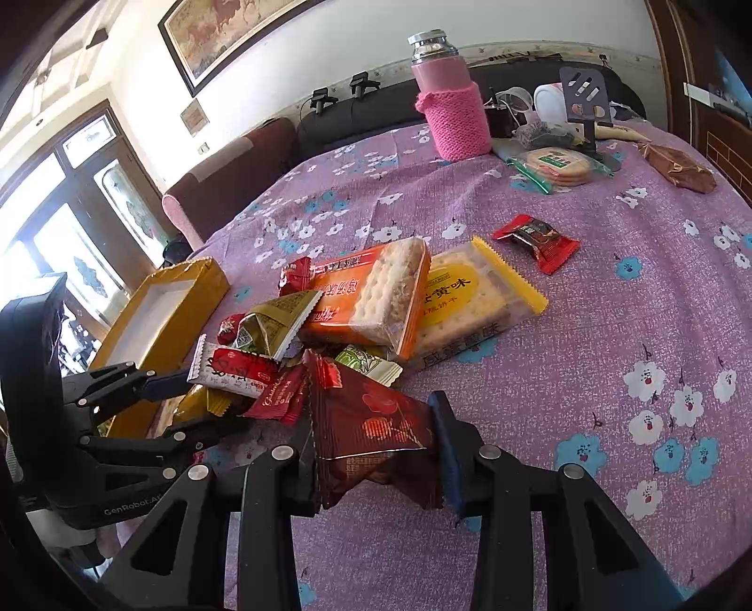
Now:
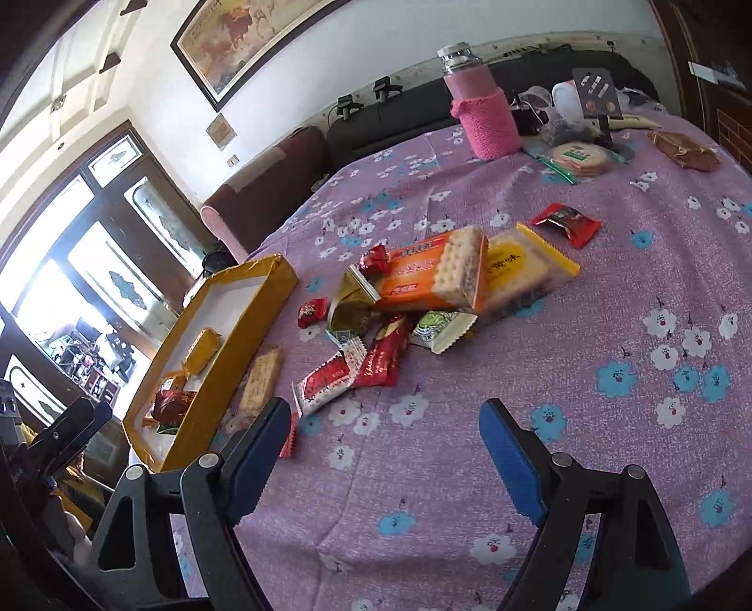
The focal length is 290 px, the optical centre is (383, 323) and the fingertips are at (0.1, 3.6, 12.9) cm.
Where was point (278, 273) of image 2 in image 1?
[207, 278]
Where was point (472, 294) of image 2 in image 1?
[398, 335]
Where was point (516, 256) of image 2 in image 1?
[465, 281]
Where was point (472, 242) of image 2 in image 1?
[407, 262]
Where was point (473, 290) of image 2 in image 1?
[401, 329]
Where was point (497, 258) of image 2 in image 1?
[442, 282]
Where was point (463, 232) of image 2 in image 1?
[398, 247]
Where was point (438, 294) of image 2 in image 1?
[357, 329]
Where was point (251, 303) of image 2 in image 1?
[176, 311]
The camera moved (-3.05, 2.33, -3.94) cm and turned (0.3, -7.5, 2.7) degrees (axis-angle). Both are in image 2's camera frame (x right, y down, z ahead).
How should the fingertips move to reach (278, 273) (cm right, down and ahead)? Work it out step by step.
In image 1: (207, 278)
Lens distortion: too large to triangulate
Estimated depth ≈ 34.2 cm
Right of the camera ≈ -13.1 cm
Down from the camera ≈ -6.3 cm
From the fingertips = (right, down, depth) − fingertips = (-13.1, -6.3, 34.2) − (0.1, 3.6, 12.9) = (-13.2, -9.9, 21.3) cm
Between the fingers? no
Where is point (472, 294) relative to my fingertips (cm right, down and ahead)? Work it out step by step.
In image 1: (398, 335)
Lens distortion: small
Without the rotation = (398, 335) rotated by (-0.3, 7.5, -2.7) degrees = (437, 335)
Shift in y = 335 − 294 = 41 px
Pixels from centre = 335 − 323 = 12 px
Depth = (focal length × move down − pixels from centre × move ahead) / shift = (290 × 2.33 − 12 × (-3.94)) / 41 = (675.7 − (-47.28)) / 41 = 722.98 / 41 = 17.6 cm
Right of the camera ≈ 5.6 cm
Down from the camera ≈ -1.8 cm
From the fingertips = (right, down, depth) − fingertips = (5.6, -1.8, 17.6) − (0.1, 3.6, 12.9) = (5.5, -5.4, 4.7) cm
Between the fingers? no
